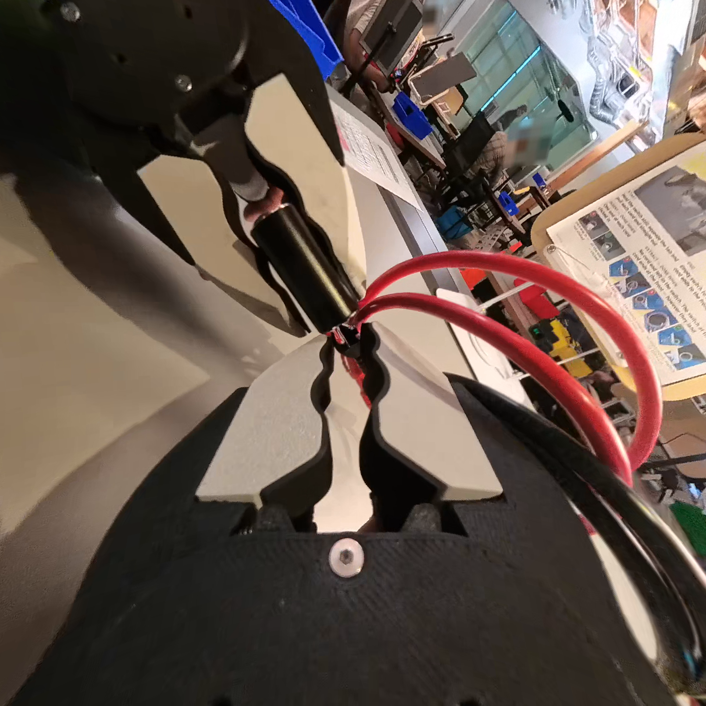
what is the distance from camera to the spot at (122, 348) minus the distance to the black plug located at (348, 341)
Options: 0.8 inches | 1.4 inches
-> 1.4 inches
what is the distance from camera to the spot at (352, 50) minus the distance to the spot at (588, 296)
Options: 30.7 inches | 14.9 inches | 7.2 inches | 63.1 inches
-> 63.1 inches
what is the distance from camera to the spot at (653, 125) minus the distance to the spot at (693, 164)
Options: 265.8 inches | 442.9 inches | 159.5 inches | 738.1 inches
-> 159.5 inches
what is the distance from camera to the spot at (583, 9) minus the distance to the spot at (171, 608)
Options: 103.5 inches | 177.7 inches
-> 177.7 inches
